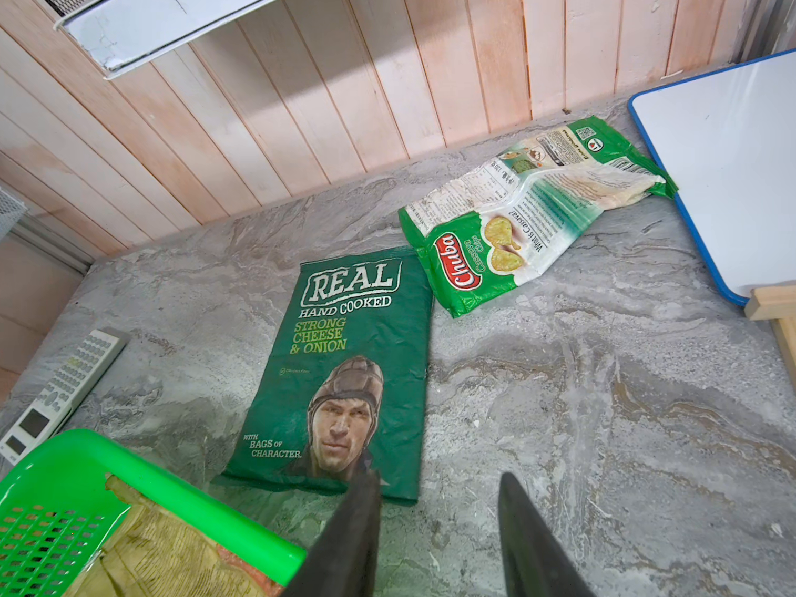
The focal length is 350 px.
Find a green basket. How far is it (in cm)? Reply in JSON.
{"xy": [43, 522], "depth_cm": 32.0}
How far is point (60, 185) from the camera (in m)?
0.62
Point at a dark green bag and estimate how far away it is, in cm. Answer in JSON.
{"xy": [334, 421], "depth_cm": 33.3}
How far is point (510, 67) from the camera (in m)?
0.48
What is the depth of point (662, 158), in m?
0.38
